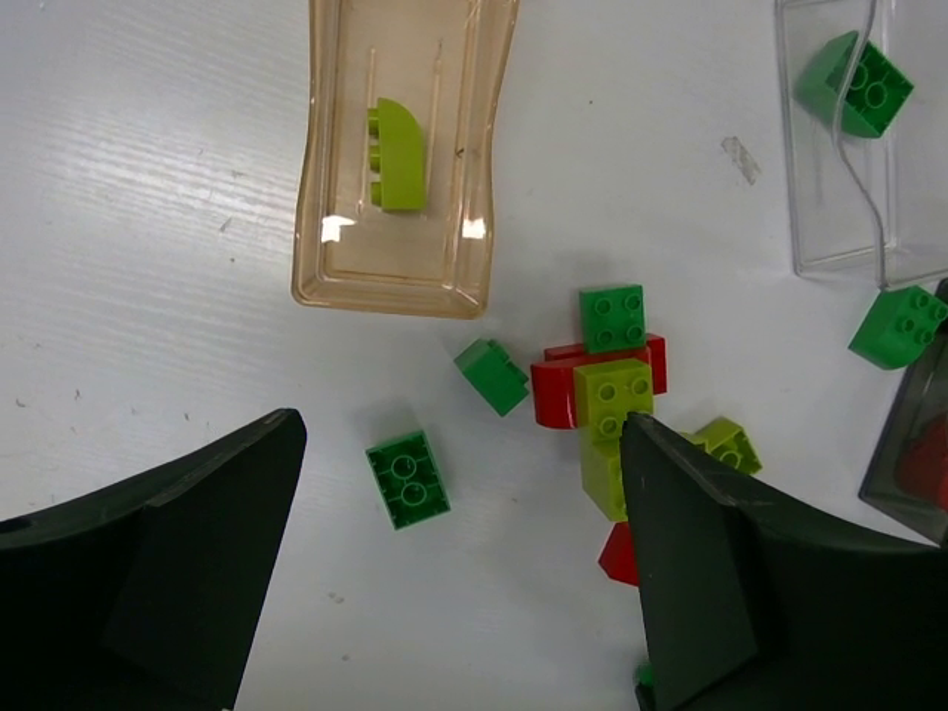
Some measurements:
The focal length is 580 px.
- If the picture were rotated 270 degrees clockwise, would the yellow-green lego at pixel (396, 154) appear below or above the green lego at pixel (893, 336)?
- Below
- Split the photo with one vertical cut so the green lego at pixel (893, 336) and the yellow-green lego at pixel (396, 154) land in different parts: is the yellow-green lego at pixel (396, 154) in the left or right part?
- Left
